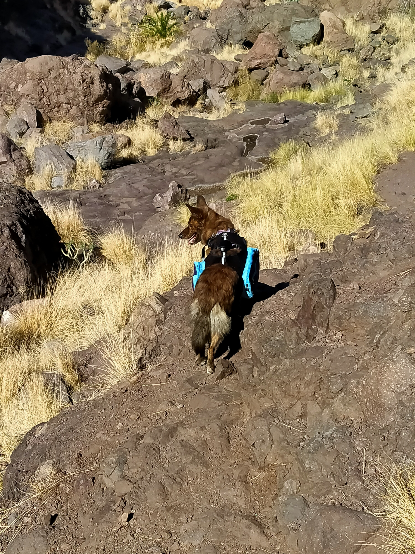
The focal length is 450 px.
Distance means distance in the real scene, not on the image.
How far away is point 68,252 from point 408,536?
544cm

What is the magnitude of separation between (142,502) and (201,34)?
70.3 feet

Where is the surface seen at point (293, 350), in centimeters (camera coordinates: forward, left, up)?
(273, -53, -45)

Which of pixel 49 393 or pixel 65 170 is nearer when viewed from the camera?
pixel 49 393

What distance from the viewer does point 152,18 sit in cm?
2283

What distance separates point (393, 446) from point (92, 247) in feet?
17.5

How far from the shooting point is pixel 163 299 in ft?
14.0

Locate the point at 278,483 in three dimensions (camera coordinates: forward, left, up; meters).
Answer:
(2.25, -0.36, -1.04)

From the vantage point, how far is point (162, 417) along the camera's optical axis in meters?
2.90

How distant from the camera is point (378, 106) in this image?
10930 millimetres

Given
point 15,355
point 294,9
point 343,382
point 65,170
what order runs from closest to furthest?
point 343,382
point 15,355
point 65,170
point 294,9

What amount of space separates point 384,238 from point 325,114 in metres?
10.0

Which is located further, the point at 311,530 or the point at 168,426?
the point at 168,426

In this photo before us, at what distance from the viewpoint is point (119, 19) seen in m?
25.8

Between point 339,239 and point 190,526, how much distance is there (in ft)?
9.20

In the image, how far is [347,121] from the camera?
11352 millimetres

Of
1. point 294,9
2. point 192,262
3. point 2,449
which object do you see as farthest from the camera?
point 294,9

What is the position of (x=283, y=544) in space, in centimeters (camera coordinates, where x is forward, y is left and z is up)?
(203, -34, -121)

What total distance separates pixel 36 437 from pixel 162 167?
853 cm

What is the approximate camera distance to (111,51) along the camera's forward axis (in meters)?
21.6

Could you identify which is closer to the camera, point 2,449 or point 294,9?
point 2,449

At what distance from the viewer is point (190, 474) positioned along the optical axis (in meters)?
2.46

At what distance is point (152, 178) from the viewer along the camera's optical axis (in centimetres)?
1030
